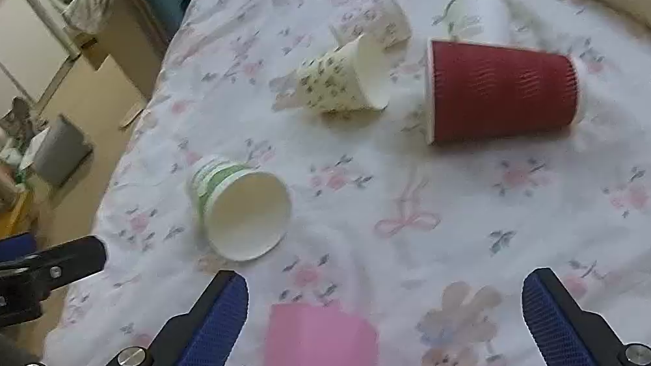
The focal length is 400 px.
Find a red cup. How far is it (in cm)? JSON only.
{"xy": [482, 91], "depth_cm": 28.0}
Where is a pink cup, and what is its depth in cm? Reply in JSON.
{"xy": [319, 355], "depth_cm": 19.9}
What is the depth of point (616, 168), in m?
0.276
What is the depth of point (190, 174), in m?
0.312
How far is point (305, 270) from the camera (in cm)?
29.3
